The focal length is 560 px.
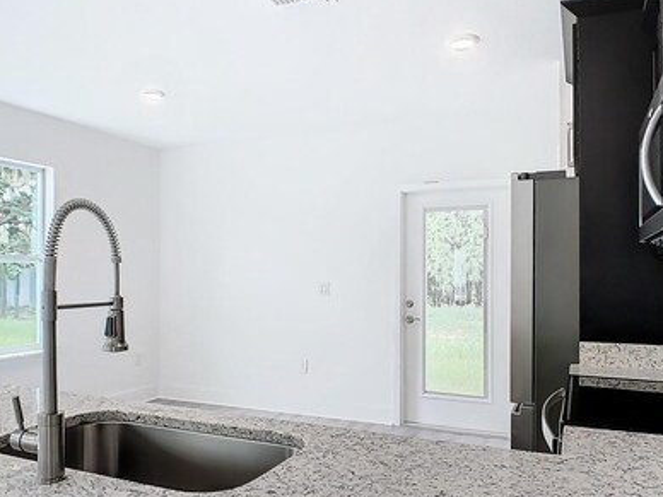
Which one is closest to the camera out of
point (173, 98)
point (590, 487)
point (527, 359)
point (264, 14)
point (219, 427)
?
point (590, 487)

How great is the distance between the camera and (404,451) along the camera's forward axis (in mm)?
1099

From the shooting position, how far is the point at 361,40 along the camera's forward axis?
3087 mm

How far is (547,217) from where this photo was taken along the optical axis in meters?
2.30

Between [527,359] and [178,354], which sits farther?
[178,354]

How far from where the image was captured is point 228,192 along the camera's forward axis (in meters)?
5.34

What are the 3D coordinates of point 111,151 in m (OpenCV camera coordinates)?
(-2.00, -0.88, 5.11)

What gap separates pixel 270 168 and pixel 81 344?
2.24 meters

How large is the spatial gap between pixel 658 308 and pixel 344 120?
3017 mm

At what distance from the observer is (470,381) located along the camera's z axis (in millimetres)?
4294

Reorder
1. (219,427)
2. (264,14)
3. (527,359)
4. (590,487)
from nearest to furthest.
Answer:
(590,487) → (219,427) → (527,359) → (264,14)

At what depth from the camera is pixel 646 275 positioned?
7.25 feet

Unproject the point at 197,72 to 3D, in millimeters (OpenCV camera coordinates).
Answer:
(-847, -1103, 3581)

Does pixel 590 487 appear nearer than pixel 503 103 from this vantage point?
Yes

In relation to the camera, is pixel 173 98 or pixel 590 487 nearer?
pixel 590 487

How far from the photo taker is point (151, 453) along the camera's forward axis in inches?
55.3

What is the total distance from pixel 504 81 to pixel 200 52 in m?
1.97

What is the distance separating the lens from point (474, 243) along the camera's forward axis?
4360 mm

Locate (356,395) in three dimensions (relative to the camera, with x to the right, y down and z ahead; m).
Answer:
(0.21, 1.24, 4.65)

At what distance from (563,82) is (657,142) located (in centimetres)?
212

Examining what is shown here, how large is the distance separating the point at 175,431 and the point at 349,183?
11.8 ft

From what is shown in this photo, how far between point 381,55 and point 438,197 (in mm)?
1501

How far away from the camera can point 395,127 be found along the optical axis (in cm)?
464
